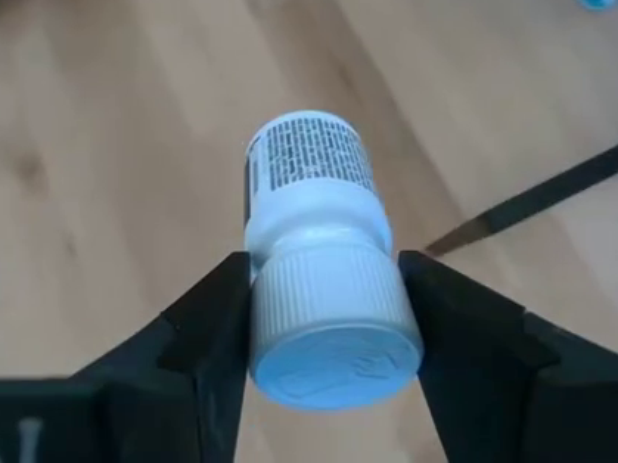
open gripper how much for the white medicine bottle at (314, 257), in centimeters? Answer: Approximately 2.9 centimeters.
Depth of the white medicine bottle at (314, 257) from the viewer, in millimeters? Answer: Somewhere near 87 millimeters.
